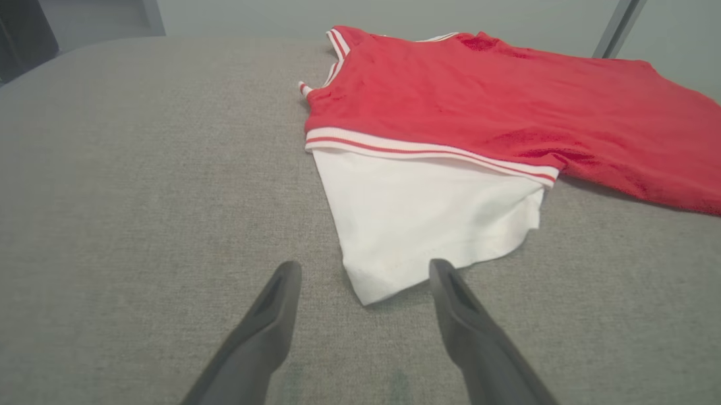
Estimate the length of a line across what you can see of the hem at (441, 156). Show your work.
Actual size ~ 16.0 cm
Edge pixels: (306, 137), (557, 174)
Size in the image = sqrt((557 - 306)**2 + (174 - 137)**2) = 254 px
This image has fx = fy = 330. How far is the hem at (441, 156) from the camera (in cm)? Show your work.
Distance from the camera = focal length * actual size / size in the image = 330 * 16.0 / 254 = 20.8 cm
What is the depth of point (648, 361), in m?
0.154
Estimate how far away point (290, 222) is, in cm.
17.6
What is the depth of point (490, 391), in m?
0.067
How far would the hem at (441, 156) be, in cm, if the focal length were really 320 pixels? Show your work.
Distance from the camera = focal length * actual size / size in the image = 320 * 16.0 / 254 = 20.2 cm
